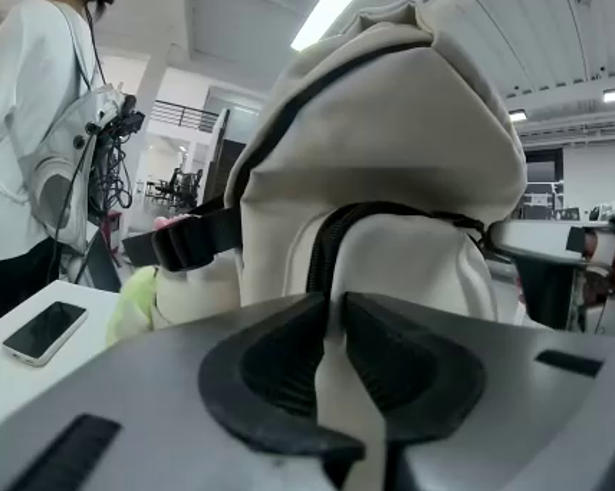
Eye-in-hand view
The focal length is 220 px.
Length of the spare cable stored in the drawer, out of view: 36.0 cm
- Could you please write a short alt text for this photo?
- A gripper's view of a pale bag in a bright indoor workspace, with a person standing to the left.
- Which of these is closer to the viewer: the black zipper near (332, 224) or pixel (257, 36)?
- the black zipper near (332, 224)
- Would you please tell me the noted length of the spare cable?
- The spare cable is noted as 36.0 cm long.
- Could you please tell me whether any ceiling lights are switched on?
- Yes, they are lit.
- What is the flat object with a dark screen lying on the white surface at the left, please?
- A smartphone.
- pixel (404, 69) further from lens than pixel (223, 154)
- no
